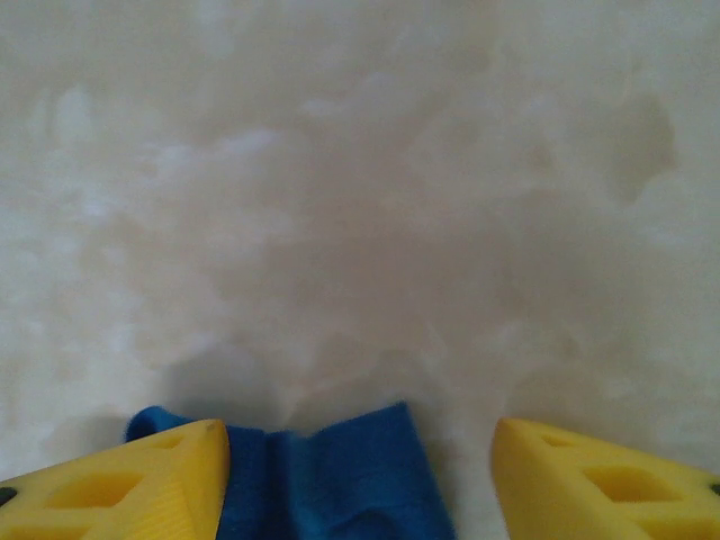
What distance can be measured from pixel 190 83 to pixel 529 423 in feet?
0.370

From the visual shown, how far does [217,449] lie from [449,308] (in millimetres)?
55

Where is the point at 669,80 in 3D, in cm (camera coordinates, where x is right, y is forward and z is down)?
(5.7, 8.0, -3.6)

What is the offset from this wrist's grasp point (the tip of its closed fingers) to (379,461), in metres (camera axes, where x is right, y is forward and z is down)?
(0.003, 0.001, 0.004)

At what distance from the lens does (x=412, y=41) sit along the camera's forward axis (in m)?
0.095

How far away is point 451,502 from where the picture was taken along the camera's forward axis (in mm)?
97

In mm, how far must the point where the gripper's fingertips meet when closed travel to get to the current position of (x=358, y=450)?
4

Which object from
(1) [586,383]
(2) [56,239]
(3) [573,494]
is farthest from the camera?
(2) [56,239]

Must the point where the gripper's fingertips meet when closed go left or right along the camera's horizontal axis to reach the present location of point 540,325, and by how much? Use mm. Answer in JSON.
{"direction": "right", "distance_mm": 36}

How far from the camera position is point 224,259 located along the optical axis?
11.2 centimetres

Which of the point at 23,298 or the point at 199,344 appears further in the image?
the point at 23,298

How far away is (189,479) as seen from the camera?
0.240 ft

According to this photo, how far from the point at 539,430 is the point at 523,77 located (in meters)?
0.069

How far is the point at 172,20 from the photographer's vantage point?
0.114 metres

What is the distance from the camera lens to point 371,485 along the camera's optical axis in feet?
0.301

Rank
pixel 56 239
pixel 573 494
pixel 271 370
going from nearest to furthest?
pixel 573 494 < pixel 271 370 < pixel 56 239

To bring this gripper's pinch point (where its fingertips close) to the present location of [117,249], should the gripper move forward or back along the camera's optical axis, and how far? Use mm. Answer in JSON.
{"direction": "forward", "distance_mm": 30}

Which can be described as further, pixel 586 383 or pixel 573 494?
pixel 586 383

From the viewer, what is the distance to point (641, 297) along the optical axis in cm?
8.4

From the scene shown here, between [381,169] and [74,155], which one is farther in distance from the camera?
[74,155]

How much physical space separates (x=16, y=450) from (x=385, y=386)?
0.126 meters

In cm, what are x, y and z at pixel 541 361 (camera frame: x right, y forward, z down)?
(3.7, 9.0, 1.8)

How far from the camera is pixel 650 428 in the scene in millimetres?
84

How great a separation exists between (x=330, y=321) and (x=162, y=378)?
2.08 inches

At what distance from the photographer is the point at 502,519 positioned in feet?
0.307

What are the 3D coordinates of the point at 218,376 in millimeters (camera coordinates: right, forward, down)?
(-37, 114, 26)
